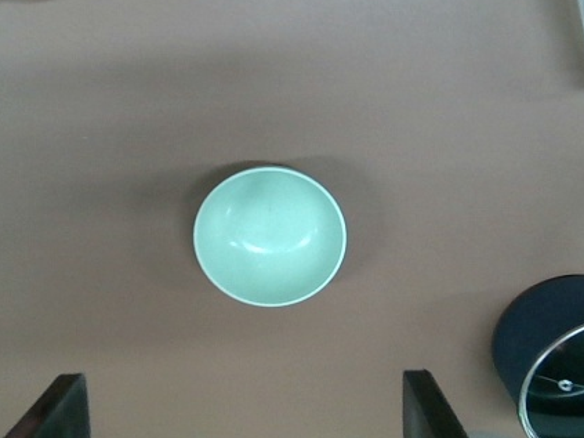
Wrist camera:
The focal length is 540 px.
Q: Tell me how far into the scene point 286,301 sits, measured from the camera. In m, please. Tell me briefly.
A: Seen from the camera, point 286,301 lies at a depth of 0.510 m.
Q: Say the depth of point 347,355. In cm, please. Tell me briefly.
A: The range from the camera to point 347,355 is 58.0 cm.
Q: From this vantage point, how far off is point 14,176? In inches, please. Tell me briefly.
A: Point 14,176 sits 19.7 in from the camera.
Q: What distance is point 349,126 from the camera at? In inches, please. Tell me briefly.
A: Point 349,126 lies at roughly 18.9 in from the camera.
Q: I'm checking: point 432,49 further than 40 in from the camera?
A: no
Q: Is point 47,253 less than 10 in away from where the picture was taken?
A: no
